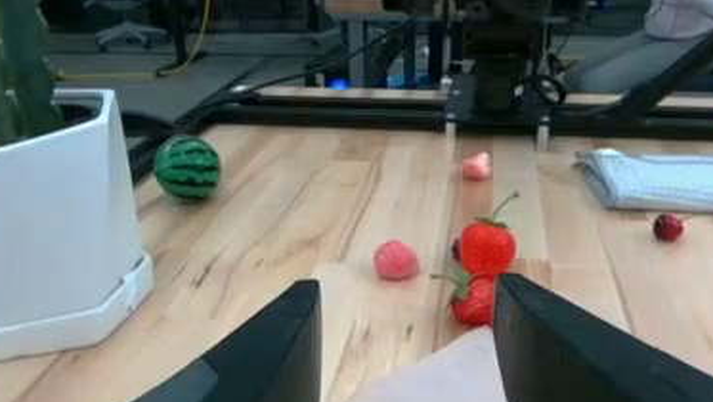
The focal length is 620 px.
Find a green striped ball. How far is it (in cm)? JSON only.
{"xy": [190, 161], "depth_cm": 57.2}
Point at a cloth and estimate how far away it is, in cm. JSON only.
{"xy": [652, 182], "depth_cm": 55.7}
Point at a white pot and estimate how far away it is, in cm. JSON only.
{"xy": [16, 211], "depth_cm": 34.4}
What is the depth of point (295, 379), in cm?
8.0
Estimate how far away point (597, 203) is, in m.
0.564
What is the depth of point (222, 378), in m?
0.069
